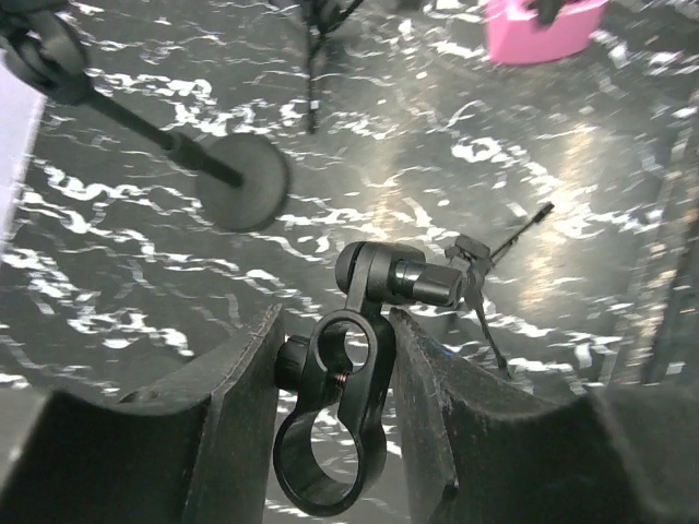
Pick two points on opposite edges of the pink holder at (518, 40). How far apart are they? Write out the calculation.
Real span ≈ 9.2 cm
Edges: (487, 32), (591, 32)
Apparent span = 591 − 487 = 104 px
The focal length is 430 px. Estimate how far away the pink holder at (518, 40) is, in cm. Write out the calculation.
Distance = focal length × real span ÷ apparent span = 430 × 9.2 ÷ 104 = 38.0 cm
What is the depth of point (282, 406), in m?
0.066
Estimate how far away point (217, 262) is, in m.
0.482
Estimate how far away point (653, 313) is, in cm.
40.8
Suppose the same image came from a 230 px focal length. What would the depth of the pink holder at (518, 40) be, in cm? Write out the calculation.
Distance = focal length × real span ÷ apparent span = 230 × 9.2 ÷ 104 = 20.3 cm
